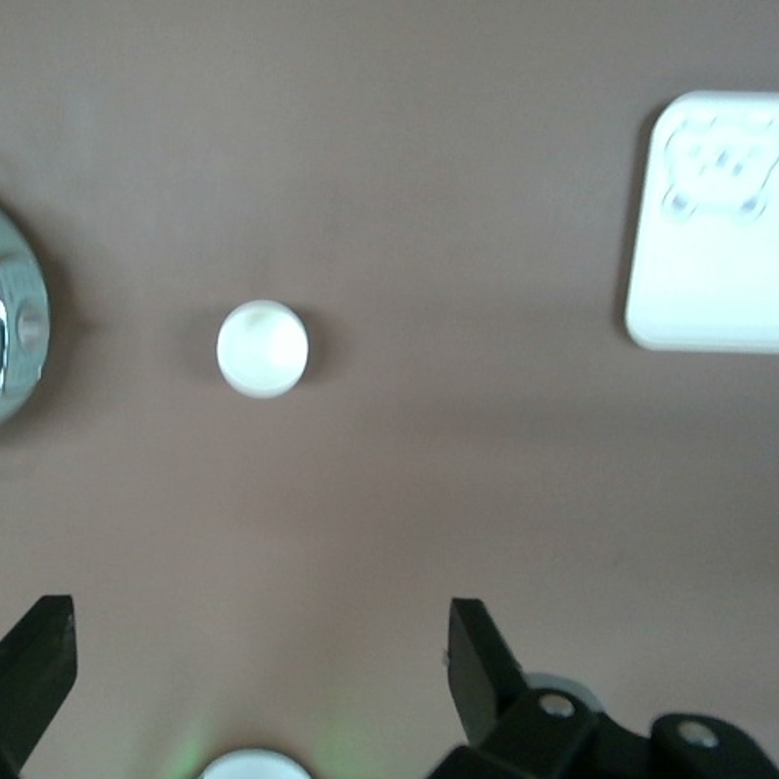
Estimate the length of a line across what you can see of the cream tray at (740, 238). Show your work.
Physical span: about 23.2 cm
Edges: (723, 92), (723, 351)
Apparent span = 351 - 92 = 259 px
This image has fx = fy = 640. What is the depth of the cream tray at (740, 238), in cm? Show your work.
Depth = focal length * physical span / apparent span = 640 * 23.2 / 259 = 57.3 cm
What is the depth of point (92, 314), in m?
0.621
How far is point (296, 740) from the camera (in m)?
0.728
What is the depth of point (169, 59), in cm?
56.5
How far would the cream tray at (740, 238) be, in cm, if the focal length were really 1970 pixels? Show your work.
Depth = focal length * physical span / apparent span = 1970 * 23.2 / 259 = 176.5 cm
